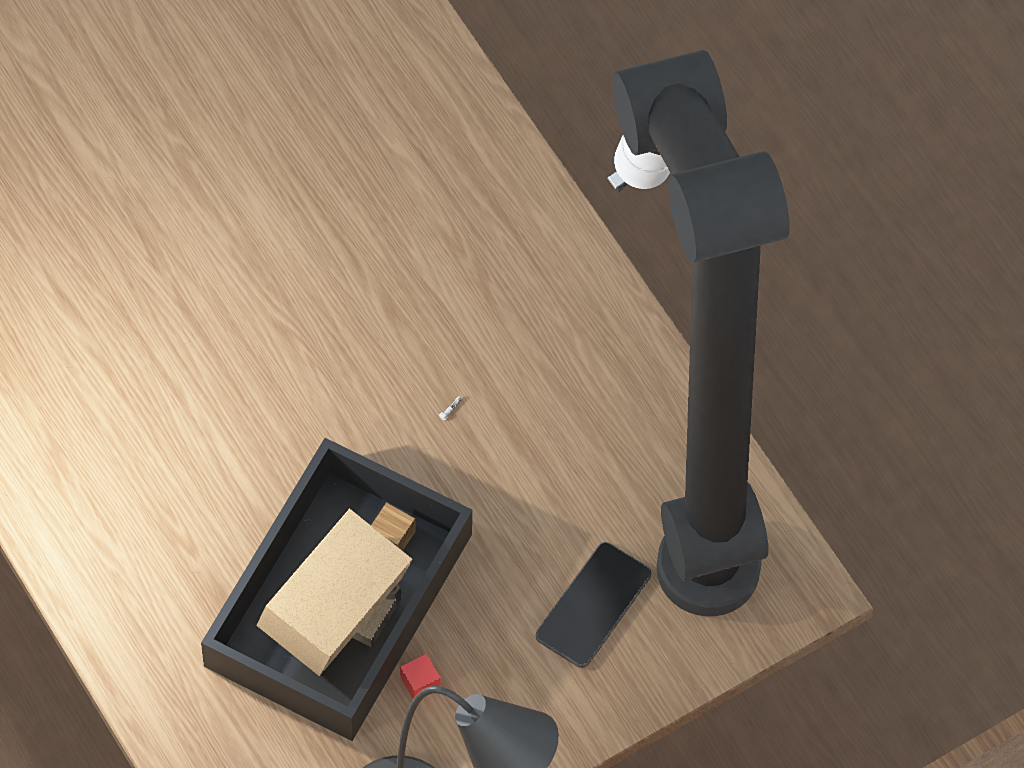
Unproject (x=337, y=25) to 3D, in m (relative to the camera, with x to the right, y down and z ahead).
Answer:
(-0.223, -0.457, 5.293)

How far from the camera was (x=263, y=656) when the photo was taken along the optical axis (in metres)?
4.912

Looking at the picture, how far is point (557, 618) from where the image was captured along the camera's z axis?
4935mm

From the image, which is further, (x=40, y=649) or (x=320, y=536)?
(x=40, y=649)

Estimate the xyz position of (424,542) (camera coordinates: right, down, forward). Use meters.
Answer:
(-0.105, 0.190, 4.980)

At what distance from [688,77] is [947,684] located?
5.043 ft

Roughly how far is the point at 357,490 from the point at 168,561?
0.799ft

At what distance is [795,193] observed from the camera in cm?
611.9

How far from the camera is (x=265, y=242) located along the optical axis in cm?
515.5

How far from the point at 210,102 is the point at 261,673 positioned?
811mm

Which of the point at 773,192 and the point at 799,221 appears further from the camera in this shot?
the point at 799,221

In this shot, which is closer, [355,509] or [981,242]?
[355,509]

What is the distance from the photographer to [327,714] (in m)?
4.833

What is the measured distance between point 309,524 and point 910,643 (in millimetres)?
1166

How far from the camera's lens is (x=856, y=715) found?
5.763m

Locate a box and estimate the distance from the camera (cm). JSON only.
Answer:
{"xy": [334, 592], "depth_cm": 481.5}

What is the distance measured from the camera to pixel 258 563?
4.885 m

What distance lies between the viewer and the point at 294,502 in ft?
16.143
